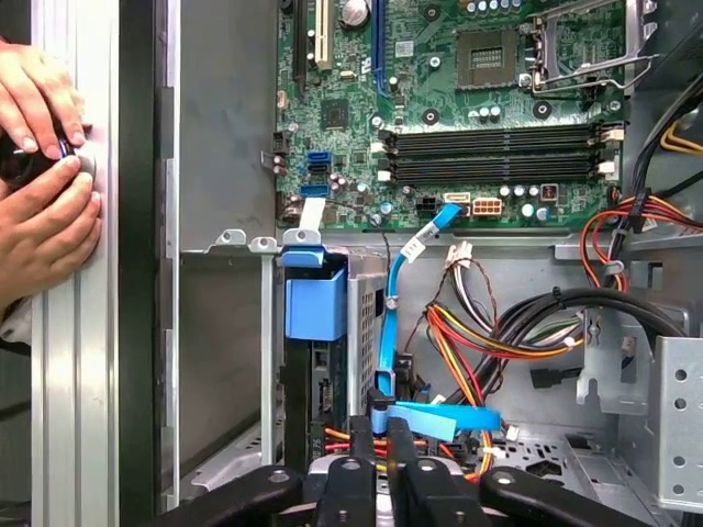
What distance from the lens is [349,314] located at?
19.4 cm

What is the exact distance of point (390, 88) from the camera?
31.5 cm

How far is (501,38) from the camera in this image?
297 mm

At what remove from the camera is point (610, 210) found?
26.0 centimetres

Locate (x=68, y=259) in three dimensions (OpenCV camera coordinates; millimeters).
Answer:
(-262, -9, 398)

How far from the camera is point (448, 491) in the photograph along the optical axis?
0.318 ft

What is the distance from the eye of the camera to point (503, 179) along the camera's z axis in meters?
0.29

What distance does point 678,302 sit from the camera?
209 millimetres

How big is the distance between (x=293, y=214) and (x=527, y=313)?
0.18 metres

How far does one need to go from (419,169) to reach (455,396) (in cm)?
15.6

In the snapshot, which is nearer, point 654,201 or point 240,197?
point 654,201

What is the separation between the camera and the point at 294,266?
0.18 metres

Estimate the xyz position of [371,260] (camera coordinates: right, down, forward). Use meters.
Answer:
(0.011, -0.005, 0.237)

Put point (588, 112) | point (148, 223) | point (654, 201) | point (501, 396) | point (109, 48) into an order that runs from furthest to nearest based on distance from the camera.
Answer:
point (109, 48) > point (501, 396) > point (588, 112) > point (654, 201) > point (148, 223)

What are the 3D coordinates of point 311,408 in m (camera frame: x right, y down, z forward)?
(-0.018, 0.063, 0.195)

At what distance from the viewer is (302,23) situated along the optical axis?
0.33m

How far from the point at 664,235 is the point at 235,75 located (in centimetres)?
28.2

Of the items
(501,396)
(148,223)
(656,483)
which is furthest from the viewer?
(501,396)

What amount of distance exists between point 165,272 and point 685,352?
0.676 ft

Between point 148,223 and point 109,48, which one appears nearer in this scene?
point 148,223

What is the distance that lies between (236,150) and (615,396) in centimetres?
27.9

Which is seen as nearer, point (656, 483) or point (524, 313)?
point (656, 483)

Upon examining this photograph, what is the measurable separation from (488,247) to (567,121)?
9.9cm
